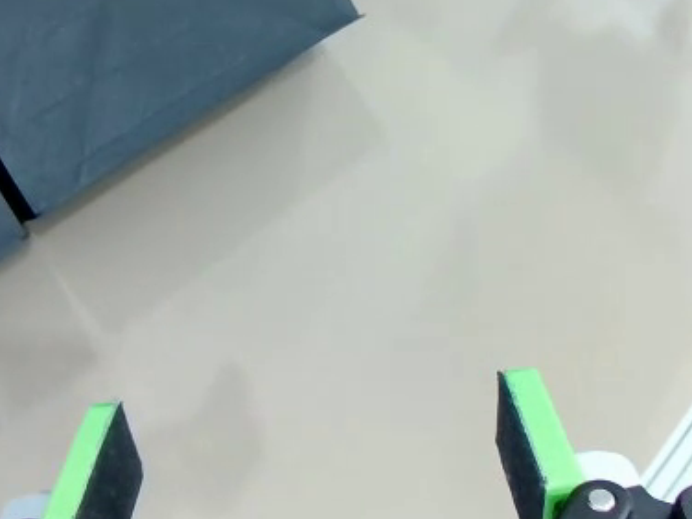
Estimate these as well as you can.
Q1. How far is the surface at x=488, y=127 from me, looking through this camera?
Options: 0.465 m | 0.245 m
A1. 0.465 m

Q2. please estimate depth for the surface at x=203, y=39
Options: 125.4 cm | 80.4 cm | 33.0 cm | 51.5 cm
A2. 33.0 cm

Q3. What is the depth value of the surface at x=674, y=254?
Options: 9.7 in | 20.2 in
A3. 20.2 in

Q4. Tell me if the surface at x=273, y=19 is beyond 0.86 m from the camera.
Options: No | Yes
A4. No

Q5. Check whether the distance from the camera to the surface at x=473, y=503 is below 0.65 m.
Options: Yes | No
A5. Yes

